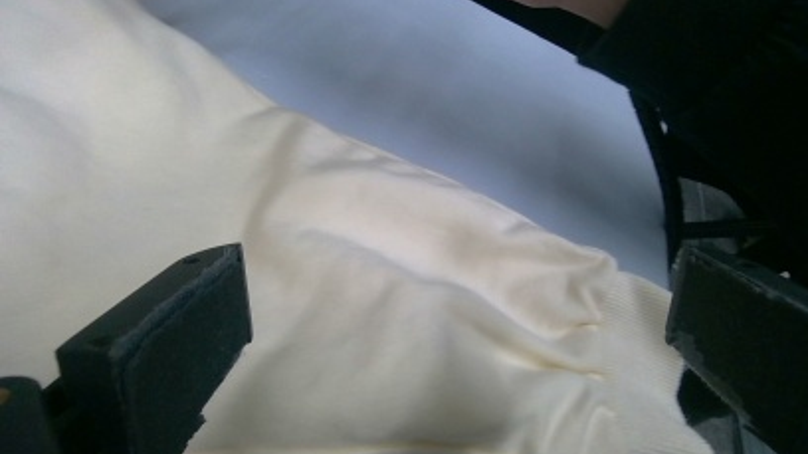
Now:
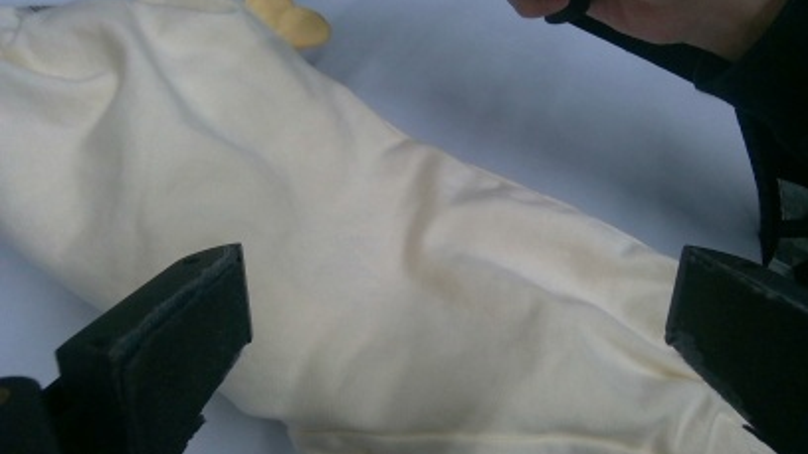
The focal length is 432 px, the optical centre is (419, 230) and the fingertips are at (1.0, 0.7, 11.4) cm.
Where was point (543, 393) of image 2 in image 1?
[379, 393]
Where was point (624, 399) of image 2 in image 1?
[485, 396]
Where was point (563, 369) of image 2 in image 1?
[410, 363]
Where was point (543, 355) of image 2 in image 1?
[387, 346]
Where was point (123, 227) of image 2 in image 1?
out of view
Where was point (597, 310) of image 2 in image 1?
[472, 295]
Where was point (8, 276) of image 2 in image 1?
out of view
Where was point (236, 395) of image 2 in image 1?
out of view
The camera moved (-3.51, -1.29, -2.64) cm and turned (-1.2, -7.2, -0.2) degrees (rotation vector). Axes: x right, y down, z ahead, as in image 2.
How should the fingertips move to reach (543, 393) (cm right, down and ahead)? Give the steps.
Match in image 1: (379, 393)
Lens distortion: small
Without the rotation = (379, 393) rotated by (1.2, 7.2, 0.2) degrees = (433, 382)
Parallax in x = 433 - 543 = -110 px
Pixels from centre = 433 - 419 = 14 px
Depth = (focal length * move right - pixels from centre * move ahead) / parallax = (432 * (-3.51) - 14 * (-2.64)) / (-110) = (-1516.32 - (-36.96)) / (-110) = -1479.36 / (-110) = 13.4 cm
Right of the camera = (x - centre x) * depth / focal length = (543 - 419) * 13.4 / 432 = 3.8 cm
Down from the camera = (y - centre y) * depth / focal length = (393 - 230) * 13.4 / 432 = 5.1 cm
From the fingertips = (right, down, depth) - fingertips = (3.8, 5.1, 13.4) - (1.0, 0.7, 11.4) = (2.8, 4.4, 2.0) cm
Would closing now pinch that exact spot? no
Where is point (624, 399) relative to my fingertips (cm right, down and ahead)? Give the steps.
Match in image 1: (485, 396)
Lens distortion: small
Without the rotation = (485, 396) rotated by (1.2, 7.2, 0.2) degrees = (541, 390)
Parallax in x = 541 - 624 = -83 px
Pixels from centre = 541 - 419 = 122 px
Depth = (focal length * move right - pixels from centre * move ahead) / parallax = (432 * (-3.51) - 122 * (-2.64)) / (-83) = (-1516.32 - (-322.08)) / (-83) = -1194.24 / (-83) = 14.4 cm
Right of the camera = (x - centre x) * depth / focal length = (624 - 419) * 14.4 / 432 = 6.8 cm
Down from the camera = (y - centre y) * depth / focal length = (399 - 230) * 14.4 / 432 = 5.6 cm
From the fingertips = (right, down, depth) - fingertips = (6.8, 5.6, 14.4) - (1.0, 0.7, 11.4) = (5.8, 4.9, 3.0) cm
Would closing now pinch that exact spot? no
